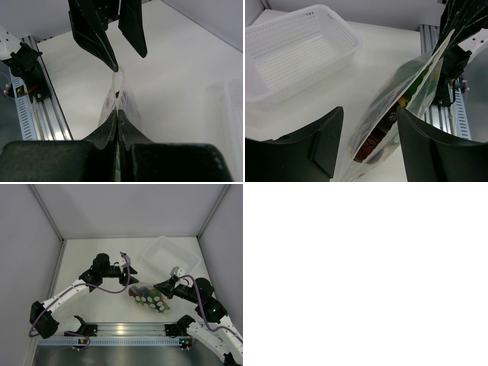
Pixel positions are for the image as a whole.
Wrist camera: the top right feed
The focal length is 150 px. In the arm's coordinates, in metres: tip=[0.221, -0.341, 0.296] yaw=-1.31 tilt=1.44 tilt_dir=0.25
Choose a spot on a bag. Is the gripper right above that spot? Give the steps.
Bag: at (418, 81)
Where the gripper would land: (366, 156)
Error right in the image ≈ 0.056 m
Error up in the image ≈ 0.038 m
Image right, in the arm's axes = (cos(yaw), sin(yaw)) = (cos(-1.31), sin(-1.31)) = (0.258, -0.966)
Image up, in the arm's axes = (-sin(yaw), cos(yaw)) = (0.966, 0.258)
Move = error right × image right + error up × image up = 0.056 × (0.258, -0.966) + 0.038 × (0.966, 0.258) = (0.051, -0.044) m
Target = tip + move = (0.221, -0.341) + (0.051, -0.044) = (0.272, -0.385) m
Length of the move = √(0.051² + (-0.044)²) = 0.067 m
Lined up (within 0.02 m)? 0.067 ≥ 0.02, so no
